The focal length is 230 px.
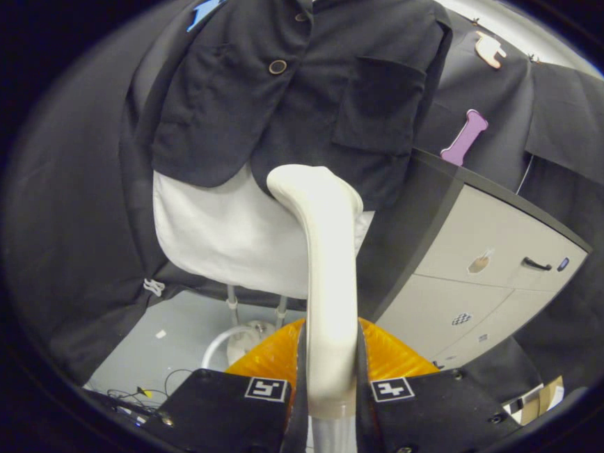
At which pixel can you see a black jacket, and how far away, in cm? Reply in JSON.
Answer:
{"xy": [301, 89], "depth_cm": 22.8}

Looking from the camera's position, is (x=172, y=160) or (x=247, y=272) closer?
(x=172, y=160)

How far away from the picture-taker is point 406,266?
265mm

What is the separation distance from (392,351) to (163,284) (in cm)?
144.8

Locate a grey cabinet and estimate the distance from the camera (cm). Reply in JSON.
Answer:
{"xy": [496, 256], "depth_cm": 23.7}

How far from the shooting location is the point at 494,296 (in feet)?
0.91

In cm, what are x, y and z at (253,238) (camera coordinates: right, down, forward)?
(-6.6, 1.8, 30.3)

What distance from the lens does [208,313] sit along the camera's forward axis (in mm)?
1140

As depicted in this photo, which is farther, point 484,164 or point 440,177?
point 484,164

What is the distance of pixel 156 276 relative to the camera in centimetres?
114.7

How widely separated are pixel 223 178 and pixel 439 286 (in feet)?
1.10

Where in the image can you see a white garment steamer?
(323,256)

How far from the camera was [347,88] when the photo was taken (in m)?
0.23

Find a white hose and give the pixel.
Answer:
(211,349)

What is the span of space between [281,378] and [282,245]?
0.24 meters

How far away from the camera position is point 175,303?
3.771ft

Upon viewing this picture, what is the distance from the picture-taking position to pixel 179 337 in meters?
0.93

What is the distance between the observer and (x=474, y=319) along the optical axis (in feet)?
1.02

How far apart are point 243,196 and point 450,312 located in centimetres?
38.7

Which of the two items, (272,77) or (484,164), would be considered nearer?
(272,77)

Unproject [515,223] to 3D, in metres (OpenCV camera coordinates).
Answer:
(0.287, -0.011, 0.206)
